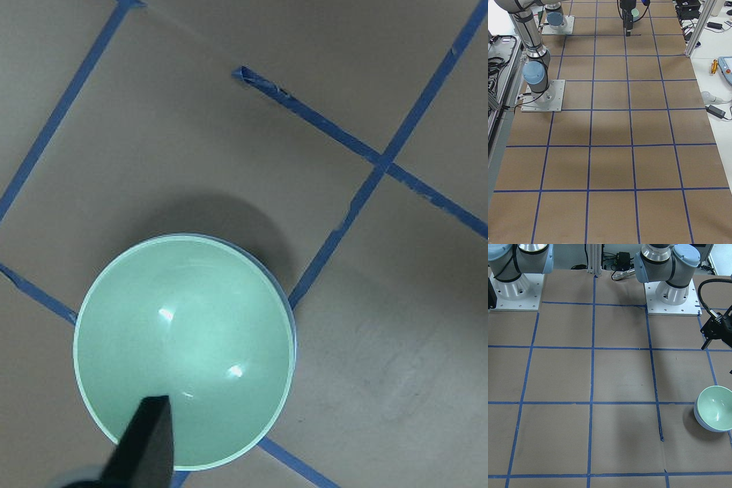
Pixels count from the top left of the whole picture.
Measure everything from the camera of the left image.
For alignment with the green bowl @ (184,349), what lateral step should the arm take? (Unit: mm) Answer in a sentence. The sideways correction needed to align the end effector with the green bowl @ (184,349) is 97 mm left.
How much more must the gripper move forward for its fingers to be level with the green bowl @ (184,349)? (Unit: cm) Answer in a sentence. The remaining forward travel before the fingers are even with the green bowl @ (184,349) is 25 cm.
